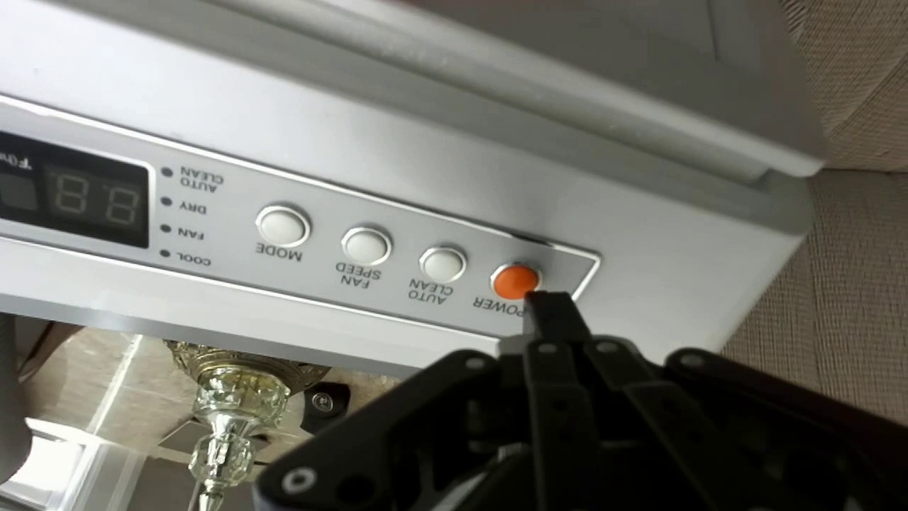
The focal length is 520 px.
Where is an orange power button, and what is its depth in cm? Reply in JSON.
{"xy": [516, 282], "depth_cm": 17.6}
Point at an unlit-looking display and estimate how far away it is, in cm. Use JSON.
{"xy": [84, 196], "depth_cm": 14.6}
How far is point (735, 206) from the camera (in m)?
0.172
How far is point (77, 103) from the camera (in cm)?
13.0
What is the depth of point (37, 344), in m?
0.777
